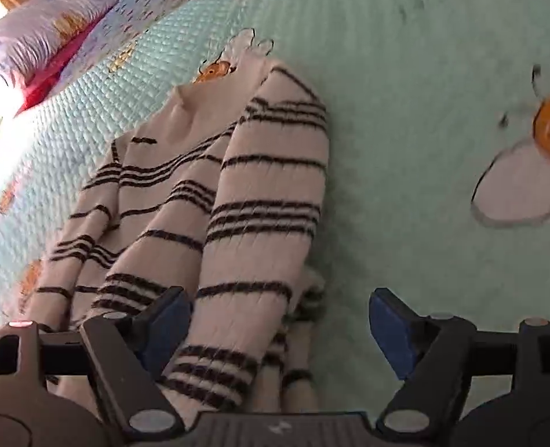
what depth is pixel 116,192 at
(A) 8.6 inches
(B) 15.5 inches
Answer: (B)
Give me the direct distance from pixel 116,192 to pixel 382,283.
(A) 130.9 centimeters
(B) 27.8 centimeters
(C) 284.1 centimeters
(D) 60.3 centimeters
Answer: (B)
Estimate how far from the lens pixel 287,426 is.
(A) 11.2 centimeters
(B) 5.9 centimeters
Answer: (B)
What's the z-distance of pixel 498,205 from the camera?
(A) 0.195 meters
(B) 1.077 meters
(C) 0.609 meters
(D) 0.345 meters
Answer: (A)
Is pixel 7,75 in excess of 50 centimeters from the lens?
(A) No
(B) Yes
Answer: (B)
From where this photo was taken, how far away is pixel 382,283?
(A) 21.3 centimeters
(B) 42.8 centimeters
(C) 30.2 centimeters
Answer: (A)
